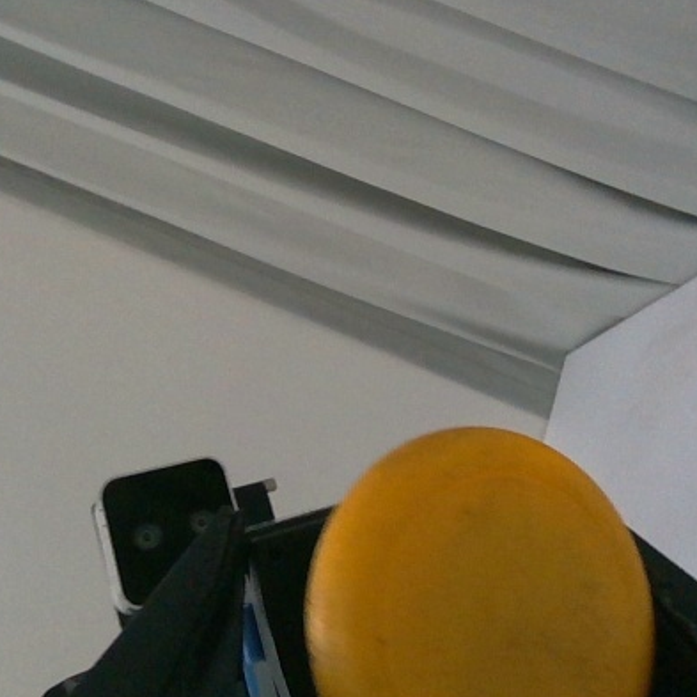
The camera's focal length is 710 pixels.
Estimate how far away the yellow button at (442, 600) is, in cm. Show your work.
True size ≈ 3.6 cm
Edges: (309, 600), (650, 600)
Apparent size = 650 − 309 = 341 px
Distance from the camera = focal length × true size / apparent size = 710 × 3.6 / 341 = 7.5 cm
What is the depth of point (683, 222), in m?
0.604
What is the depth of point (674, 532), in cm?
57.4
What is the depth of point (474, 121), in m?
0.548
